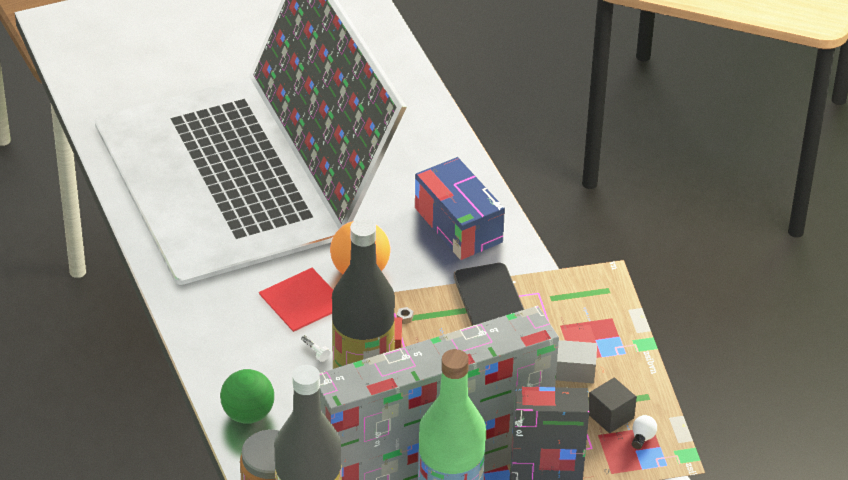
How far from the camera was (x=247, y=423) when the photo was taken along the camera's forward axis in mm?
3104

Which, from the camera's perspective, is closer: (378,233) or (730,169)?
(378,233)

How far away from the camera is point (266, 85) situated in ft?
11.600

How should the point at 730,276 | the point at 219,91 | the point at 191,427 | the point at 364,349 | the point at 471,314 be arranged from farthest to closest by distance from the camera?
the point at 730,276 > the point at 191,427 > the point at 219,91 > the point at 471,314 > the point at 364,349

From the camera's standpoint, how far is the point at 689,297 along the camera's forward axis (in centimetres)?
433.8

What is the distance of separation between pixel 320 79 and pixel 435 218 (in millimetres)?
251

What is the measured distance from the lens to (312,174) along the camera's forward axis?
134.62 inches

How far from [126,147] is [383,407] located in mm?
743

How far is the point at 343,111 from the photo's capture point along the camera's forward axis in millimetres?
3358

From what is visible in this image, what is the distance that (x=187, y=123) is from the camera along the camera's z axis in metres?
3.505

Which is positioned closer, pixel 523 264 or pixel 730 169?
pixel 523 264

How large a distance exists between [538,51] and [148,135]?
147.0 cm

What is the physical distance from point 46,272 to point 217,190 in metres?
1.027

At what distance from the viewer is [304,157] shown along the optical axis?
343.9 centimetres

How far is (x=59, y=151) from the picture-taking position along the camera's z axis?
13.598ft

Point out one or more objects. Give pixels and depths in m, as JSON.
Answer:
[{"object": "box", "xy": [459, 208], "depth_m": 3.313}, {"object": "ball", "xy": [247, 396], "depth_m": 3.073}]

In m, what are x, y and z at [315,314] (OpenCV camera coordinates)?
(-0.141, 0.096, 3.253)

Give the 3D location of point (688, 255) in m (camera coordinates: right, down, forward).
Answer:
(0.465, 0.027, 4.413)
